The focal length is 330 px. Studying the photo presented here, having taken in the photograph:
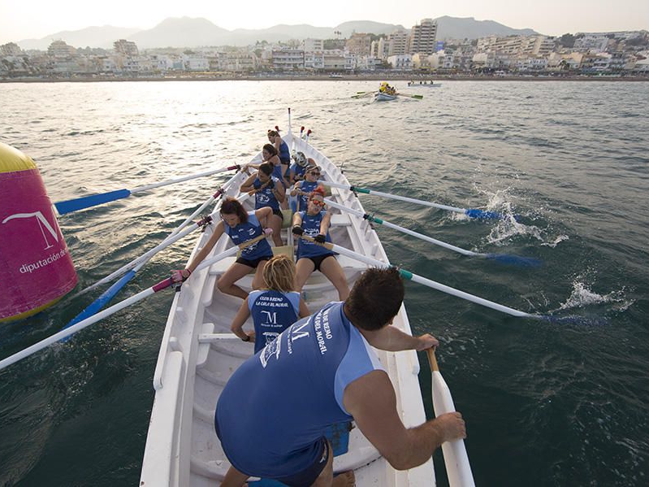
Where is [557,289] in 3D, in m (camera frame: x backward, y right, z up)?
(-6.96, 4.79, -0.95)

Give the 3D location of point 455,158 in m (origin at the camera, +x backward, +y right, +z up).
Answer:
(-17.16, 6.68, 4.38)

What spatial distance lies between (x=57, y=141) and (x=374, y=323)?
27.4 metres

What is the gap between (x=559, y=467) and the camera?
396 centimetres

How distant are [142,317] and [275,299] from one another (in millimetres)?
4294

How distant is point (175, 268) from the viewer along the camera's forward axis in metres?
7.73

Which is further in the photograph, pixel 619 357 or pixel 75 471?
pixel 619 357

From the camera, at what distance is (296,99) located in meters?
50.6

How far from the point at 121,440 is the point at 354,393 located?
3943mm

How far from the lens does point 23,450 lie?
12.6 ft

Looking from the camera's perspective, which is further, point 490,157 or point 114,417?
point 490,157

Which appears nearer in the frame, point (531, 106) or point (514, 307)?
point (514, 307)

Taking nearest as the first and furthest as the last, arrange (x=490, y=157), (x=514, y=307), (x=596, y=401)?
1. (x=596, y=401)
2. (x=514, y=307)
3. (x=490, y=157)

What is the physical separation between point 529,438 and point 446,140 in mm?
19848

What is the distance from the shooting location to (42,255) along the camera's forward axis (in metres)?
4.57

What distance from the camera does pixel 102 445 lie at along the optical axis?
3.95 metres

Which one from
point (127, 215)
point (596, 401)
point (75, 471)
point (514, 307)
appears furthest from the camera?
point (127, 215)

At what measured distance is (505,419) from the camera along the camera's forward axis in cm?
447

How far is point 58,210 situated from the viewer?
201 inches

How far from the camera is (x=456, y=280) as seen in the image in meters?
7.40

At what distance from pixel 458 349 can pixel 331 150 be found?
629 inches

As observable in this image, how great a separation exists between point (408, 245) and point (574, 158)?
1300 centimetres

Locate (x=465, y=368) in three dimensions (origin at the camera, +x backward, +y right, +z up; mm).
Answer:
(-5218, 2195, -1946)
